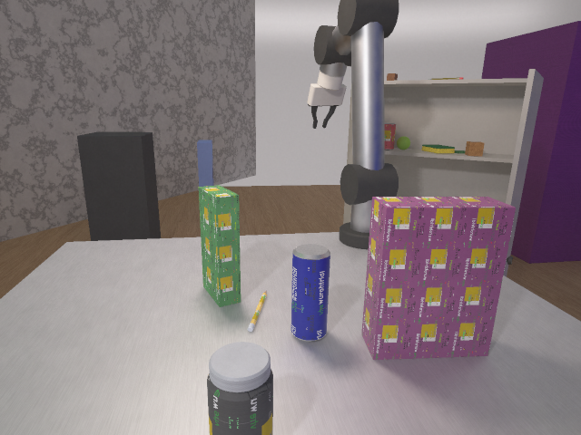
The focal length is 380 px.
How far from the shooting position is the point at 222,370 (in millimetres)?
328

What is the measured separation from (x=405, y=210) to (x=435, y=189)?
1307mm

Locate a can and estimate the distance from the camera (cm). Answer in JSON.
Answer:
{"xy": [310, 292], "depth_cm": 52.4}

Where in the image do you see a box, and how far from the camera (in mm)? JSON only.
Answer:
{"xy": [221, 244], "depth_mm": 612}

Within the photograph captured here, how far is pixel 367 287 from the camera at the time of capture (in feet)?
1.764

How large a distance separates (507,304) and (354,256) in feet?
1.047

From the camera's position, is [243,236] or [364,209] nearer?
[364,209]

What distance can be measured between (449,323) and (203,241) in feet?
1.356

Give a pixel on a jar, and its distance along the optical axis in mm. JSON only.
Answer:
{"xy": [241, 391], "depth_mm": 321}

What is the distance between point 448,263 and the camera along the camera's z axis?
0.480 metres

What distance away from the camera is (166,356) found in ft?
1.679

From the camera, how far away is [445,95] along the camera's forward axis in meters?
1.557

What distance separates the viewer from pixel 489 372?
1.612 ft

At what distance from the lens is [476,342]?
517mm

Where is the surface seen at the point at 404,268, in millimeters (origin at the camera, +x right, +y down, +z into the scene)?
(143, 64, 478)

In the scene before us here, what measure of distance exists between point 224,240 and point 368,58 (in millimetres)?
552

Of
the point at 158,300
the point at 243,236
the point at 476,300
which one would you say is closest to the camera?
the point at 476,300

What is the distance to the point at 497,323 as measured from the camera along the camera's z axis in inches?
23.96

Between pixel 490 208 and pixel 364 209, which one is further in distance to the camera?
pixel 364 209

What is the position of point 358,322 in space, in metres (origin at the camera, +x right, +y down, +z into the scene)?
(0.107, 0.166, 0.604)
